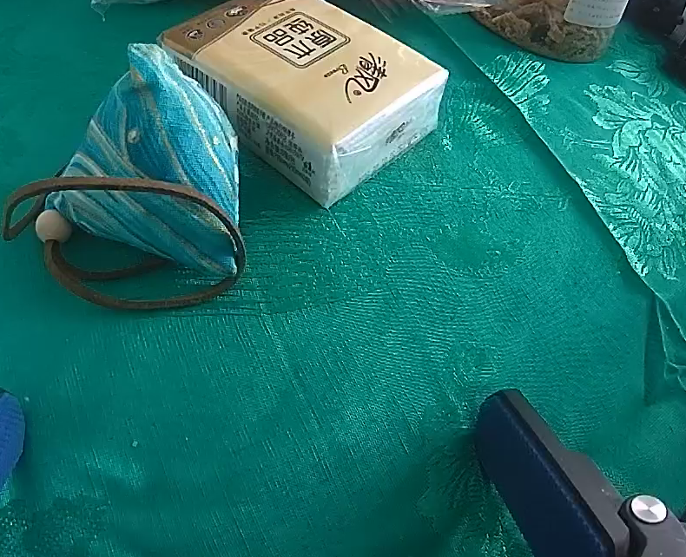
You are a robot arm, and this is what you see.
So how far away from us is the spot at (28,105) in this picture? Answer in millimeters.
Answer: 150 mm.
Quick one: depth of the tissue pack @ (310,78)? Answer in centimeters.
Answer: 13.5 cm.
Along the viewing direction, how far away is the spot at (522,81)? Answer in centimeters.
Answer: 19.1 cm.
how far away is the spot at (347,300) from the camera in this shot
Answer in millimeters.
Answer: 130 mm.
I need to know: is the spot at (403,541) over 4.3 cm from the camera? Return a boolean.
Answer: True
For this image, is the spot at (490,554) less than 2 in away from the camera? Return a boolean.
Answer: False
